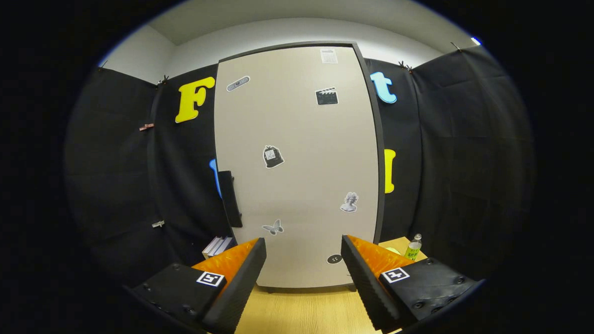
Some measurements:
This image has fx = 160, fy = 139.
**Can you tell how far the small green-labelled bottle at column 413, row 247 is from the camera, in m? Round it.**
0.47

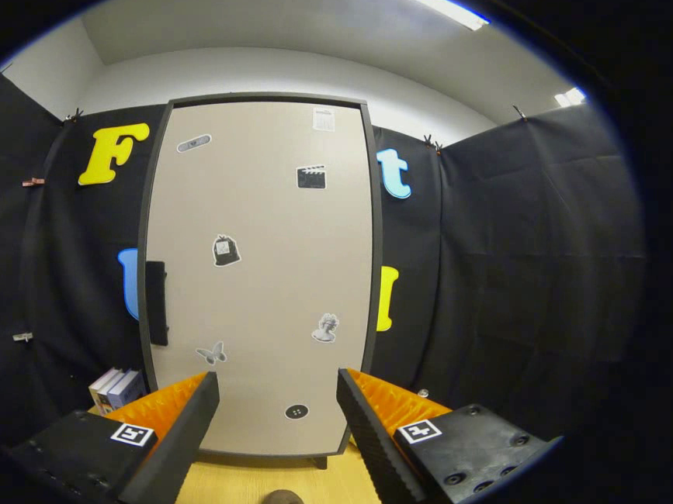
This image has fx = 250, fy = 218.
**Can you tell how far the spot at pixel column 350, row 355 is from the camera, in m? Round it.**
0.40

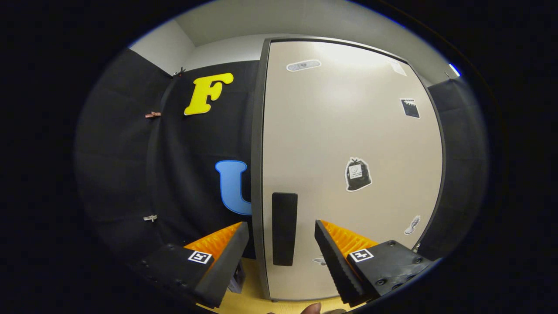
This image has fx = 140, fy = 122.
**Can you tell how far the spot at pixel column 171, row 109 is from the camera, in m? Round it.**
0.67

